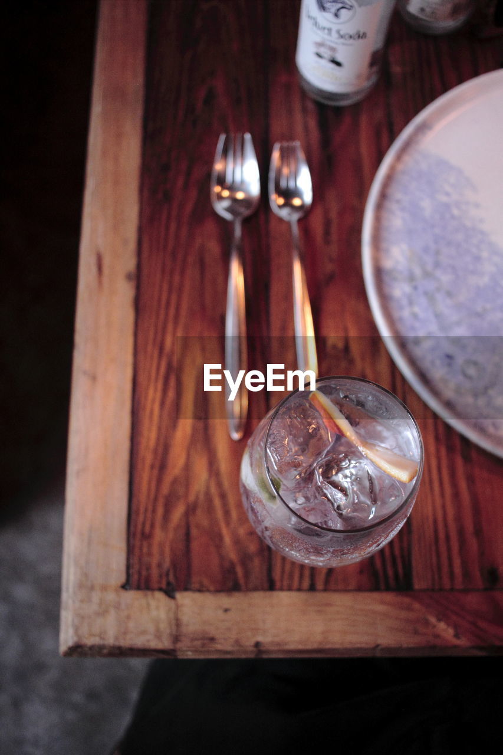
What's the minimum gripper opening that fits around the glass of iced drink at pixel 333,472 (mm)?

94 mm.

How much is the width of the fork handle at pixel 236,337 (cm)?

1.1 cm.

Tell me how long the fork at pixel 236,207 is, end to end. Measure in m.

0.181 m.

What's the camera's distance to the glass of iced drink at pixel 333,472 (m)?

0.411 m.

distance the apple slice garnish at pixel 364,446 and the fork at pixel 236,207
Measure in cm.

17.9 cm.

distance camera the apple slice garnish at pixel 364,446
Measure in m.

0.383 m.

